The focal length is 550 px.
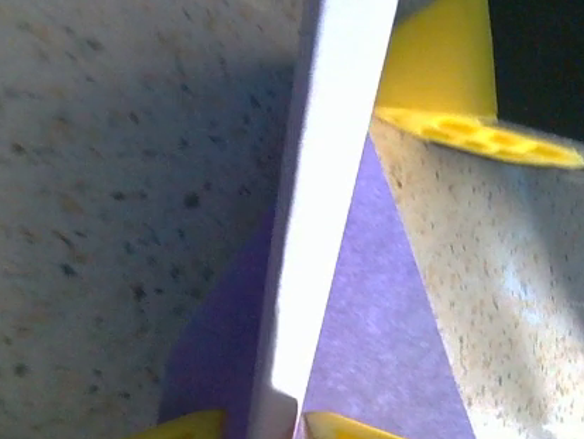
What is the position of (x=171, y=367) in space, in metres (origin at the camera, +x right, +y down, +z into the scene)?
(-0.025, 0.031, 0.112)

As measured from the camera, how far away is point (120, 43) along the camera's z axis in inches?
4.25

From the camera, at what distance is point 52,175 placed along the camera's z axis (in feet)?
0.32

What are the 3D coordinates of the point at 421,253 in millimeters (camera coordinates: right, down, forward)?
(41, 11, 179)

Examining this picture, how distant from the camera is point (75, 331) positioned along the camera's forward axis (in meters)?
0.10

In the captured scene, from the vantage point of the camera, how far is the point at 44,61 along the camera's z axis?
9.7cm

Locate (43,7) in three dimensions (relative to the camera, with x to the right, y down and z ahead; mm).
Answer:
(-45, -38, 97)

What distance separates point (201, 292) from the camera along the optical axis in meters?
0.12

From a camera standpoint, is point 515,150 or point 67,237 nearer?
point 67,237

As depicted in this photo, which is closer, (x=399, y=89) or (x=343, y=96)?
(x=343, y=96)

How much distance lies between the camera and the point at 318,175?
76 millimetres

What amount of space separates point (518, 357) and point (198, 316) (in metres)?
0.16

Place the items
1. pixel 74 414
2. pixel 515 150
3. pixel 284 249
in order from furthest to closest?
pixel 515 150 → pixel 74 414 → pixel 284 249

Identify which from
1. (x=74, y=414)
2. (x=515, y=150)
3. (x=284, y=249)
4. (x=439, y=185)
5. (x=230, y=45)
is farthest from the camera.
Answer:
(x=439, y=185)

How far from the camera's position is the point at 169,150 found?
11.5 cm

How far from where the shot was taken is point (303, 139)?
71mm

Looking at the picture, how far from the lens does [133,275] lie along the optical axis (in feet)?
0.35

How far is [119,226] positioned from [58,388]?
32mm

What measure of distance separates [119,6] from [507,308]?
181mm

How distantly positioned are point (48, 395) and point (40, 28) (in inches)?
2.59

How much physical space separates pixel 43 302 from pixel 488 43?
0.372 ft

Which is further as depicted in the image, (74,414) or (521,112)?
(521,112)

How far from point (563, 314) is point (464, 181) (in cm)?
10.4
